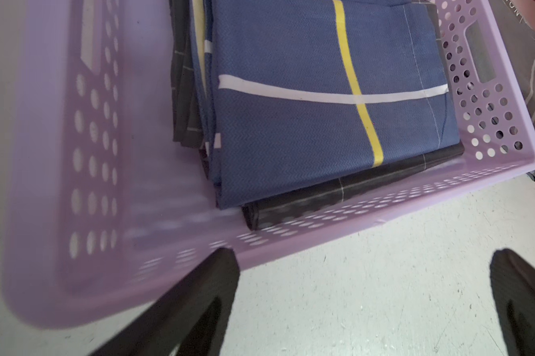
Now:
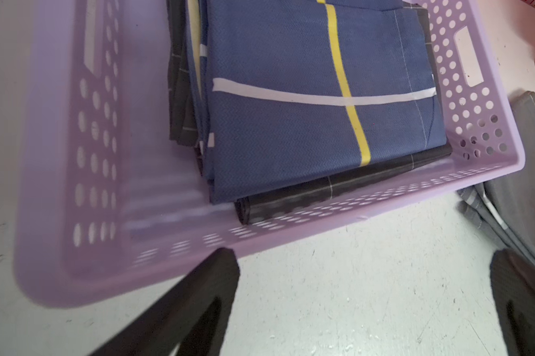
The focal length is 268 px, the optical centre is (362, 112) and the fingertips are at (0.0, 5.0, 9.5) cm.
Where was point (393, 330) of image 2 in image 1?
[408, 339]
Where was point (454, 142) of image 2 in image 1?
[466, 142]
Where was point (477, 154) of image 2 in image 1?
[491, 153]
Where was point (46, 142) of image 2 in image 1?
[39, 143]
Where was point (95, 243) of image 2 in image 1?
[94, 254]
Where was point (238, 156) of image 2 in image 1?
[246, 157]
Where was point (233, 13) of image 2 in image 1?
[239, 8]
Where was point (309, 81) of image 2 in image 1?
[318, 79]
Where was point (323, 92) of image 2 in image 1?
[333, 90]
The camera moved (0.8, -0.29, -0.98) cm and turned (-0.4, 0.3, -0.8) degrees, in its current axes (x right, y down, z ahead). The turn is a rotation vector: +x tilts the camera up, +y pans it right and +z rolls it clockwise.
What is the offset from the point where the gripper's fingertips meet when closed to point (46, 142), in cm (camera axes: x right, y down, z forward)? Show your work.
Match in image 1: (39, 143)
Lens distortion: small
With the camera's turn undone = (39, 143) rotated by (0.4, -0.3, 0.8) degrees = (35, 137)
Parallax in x = 35 - 46 = -11 px
Pixels from centre = 35 - 362 = -327 px
Depth = (focal length * move right - pixels from centre * move ahead) / parallax = (268 * 0.8 - (-327) * (-0.98)) / (-11) = (214.4 - 320.46) / (-11) = -106.06 / (-11) = 9.6 cm
Right of the camera = (x - centre x) * depth / focal length = (46 - 362) * 9.6 / 268 = -11.3 cm
Down from the camera = (y - centre y) * depth / focal length = (142 - 112) * 9.6 / 268 = 1.1 cm
Offset = (right, down, depth) - fingertips = (-11.3, 1.1, 9.6) - (0.0, 5.0, 9.5) = (-11.3, -3.9, 0.1) cm
Is that point where the fingertips would close? no
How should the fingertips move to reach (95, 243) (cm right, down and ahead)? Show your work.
Match in image 1: (94, 254)
Lens distortion: small
With the camera's turn undone = (94, 254) rotated by (0.4, -0.3, 0.8) degrees = (90, 249)
Parallax in y = 249 - 243 = 6 px, too small to triangulate
Depth ~ 12.2 cm
Right of the camera ~ -12.2 cm
Down from the camera ~ 5.6 cm
Offset = (right, down, depth) - fingertips = (-12.2, 5.6, 12.2) - (0.0, 5.0, 9.5) = (-12.2, 0.6, 2.7) cm
Is that point where the fingertips would close? no
